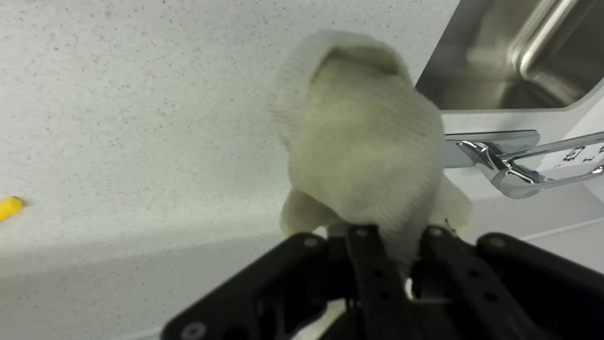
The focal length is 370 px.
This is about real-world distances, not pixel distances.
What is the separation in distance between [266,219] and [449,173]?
0.992ft

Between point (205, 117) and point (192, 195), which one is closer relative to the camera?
point (205, 117)

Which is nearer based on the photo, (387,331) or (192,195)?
(387,331)

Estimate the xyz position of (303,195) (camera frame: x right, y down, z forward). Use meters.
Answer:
(0.001, 0.011, 0.163)

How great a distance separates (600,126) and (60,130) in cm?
79.5

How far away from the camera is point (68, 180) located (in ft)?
1.131

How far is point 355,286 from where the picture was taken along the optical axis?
3.77 inches

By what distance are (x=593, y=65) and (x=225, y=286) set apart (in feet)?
2.261

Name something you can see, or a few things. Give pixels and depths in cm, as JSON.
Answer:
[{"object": "cloth", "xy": [365, 147], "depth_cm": 13.3}]

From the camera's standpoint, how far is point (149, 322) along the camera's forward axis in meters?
0.409

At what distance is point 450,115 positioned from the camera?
1.582ft

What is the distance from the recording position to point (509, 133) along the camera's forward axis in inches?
21.94

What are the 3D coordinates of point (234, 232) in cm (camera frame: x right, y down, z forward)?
(-9.0, 8.4, 49.5)

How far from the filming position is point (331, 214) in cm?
15.8

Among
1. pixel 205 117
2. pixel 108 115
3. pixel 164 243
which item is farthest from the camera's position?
pixel 164 243

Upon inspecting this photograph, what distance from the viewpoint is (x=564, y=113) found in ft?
1.893

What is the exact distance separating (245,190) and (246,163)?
47mm

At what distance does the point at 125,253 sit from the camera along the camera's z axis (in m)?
0.448
